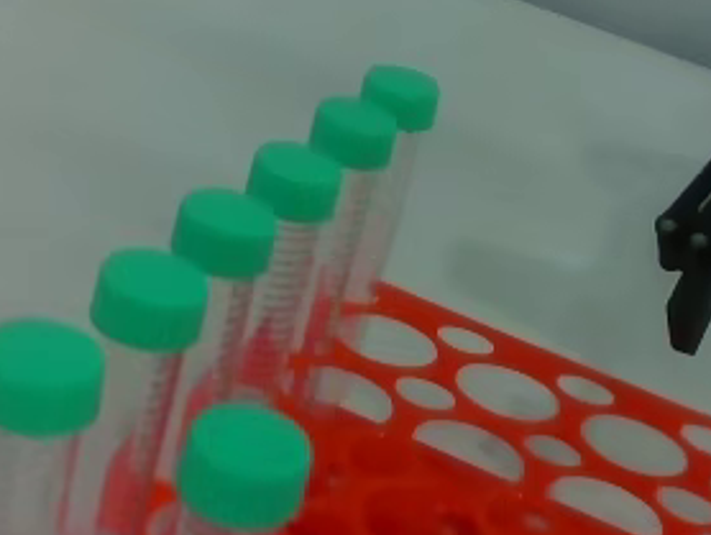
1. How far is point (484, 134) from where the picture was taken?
Looks like 72.6 cm.
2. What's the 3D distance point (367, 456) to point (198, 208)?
Just about 9.0 cm.
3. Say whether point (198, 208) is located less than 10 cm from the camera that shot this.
Nope
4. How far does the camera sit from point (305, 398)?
The camera is 40.4 cm from point (305, 398).
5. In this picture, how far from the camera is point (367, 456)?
Its depth is about 37.7 cm.
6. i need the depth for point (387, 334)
I'd say 44.3 cm.
